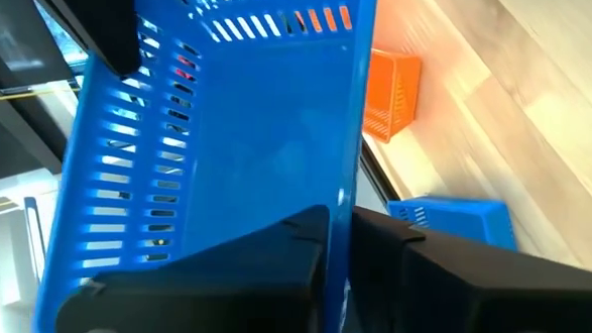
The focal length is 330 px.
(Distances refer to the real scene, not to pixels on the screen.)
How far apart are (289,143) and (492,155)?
0.28 metres

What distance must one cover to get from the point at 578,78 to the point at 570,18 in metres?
0.05

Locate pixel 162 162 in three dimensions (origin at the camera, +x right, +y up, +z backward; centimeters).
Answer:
(-7.9, 0.2, -19.7)

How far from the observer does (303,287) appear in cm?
3.6

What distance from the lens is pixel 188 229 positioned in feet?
0.67

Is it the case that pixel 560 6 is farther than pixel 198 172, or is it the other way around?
pixel 560 6

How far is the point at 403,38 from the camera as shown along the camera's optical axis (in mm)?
440

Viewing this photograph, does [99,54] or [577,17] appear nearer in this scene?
[99,54]

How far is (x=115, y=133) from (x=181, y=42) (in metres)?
0.07

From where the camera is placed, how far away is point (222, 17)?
7.45 inches

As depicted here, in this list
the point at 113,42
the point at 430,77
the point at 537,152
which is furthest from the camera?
the point at 430,77

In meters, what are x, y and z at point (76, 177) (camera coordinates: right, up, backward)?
(-0.104, -0.005, -0.156)

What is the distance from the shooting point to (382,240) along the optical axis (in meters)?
0.07

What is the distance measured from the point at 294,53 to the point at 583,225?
0.31 metres

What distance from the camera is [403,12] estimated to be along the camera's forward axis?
1.401ft

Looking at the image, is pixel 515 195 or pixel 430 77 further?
pixel 430 77

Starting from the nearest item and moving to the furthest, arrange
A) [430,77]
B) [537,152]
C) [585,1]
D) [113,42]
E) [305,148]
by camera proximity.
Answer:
[113,42] < [305,148] < [585,1] < [537,152] < [430,77]

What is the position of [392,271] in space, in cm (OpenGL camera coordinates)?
(1.9, -2.1, -6.4)

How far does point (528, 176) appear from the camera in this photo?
1.075ft

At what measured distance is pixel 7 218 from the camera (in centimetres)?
255.4

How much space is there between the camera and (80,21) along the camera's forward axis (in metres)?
0.13

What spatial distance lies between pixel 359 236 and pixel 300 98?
0.12 m

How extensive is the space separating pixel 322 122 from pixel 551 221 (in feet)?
0.95
